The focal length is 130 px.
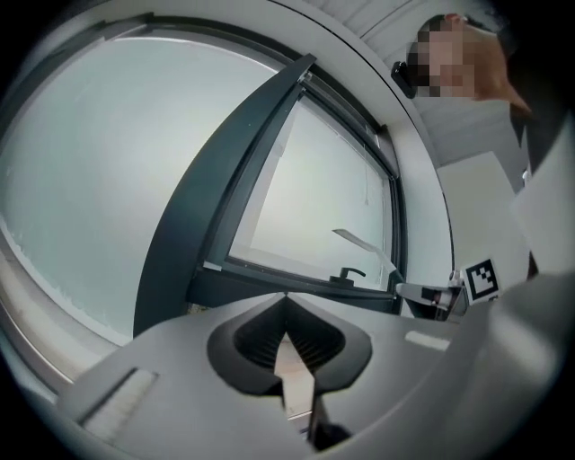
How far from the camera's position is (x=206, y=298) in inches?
8.37

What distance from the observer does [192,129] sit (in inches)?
10.33

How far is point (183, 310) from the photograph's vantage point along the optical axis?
0.542ft

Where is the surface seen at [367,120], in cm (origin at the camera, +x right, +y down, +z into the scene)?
(75.2, -102.2, 92.9)

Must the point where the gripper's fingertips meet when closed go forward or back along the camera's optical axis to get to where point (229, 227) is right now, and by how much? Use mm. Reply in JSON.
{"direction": "forward", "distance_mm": 126}

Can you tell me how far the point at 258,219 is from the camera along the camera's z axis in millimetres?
352

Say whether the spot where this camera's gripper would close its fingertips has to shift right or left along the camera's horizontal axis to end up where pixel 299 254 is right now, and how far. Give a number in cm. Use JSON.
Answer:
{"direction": "right", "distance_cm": 3.2}

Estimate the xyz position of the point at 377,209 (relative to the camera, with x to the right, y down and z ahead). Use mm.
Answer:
(534, -127, 700)

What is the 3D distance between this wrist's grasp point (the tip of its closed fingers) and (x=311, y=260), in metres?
0.319

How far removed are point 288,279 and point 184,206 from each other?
24.9 centimetres

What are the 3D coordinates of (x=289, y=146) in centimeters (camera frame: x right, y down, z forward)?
(1.3, -30.3, 43.9)

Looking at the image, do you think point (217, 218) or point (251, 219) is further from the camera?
point (251, 219)

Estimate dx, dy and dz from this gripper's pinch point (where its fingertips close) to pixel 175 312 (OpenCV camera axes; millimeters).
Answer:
(-175, 69, 43)

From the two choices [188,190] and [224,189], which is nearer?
[188,190]

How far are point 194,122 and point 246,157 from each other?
0.209m

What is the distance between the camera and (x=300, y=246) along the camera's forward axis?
1.334ft

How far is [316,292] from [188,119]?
1.896 feet

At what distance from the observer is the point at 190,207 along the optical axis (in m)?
0.182

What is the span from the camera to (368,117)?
90.7cm

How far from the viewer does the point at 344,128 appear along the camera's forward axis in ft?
1.783

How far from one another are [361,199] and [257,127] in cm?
57.6

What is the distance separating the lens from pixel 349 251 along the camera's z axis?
518 millimetres

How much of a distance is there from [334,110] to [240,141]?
55.7cm

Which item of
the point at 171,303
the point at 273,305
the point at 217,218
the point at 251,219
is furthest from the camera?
the point at 251,219

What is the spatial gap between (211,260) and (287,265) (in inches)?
8.42

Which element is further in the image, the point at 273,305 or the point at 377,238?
the point at 377,238

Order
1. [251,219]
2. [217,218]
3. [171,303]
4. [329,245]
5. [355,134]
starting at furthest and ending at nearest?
[355,134]
[329,245]
[251,219]
[217,218]
[171,303]
